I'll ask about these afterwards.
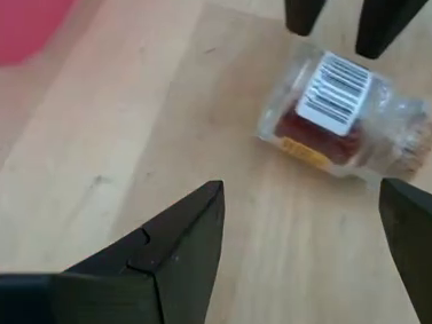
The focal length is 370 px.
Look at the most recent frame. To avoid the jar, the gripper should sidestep left.
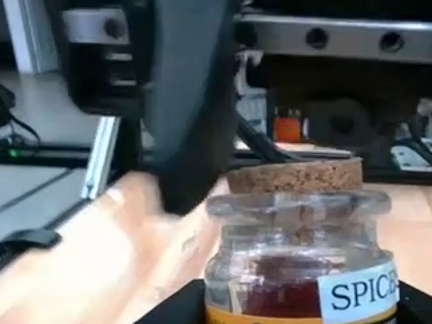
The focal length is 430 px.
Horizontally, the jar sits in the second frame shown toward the right.
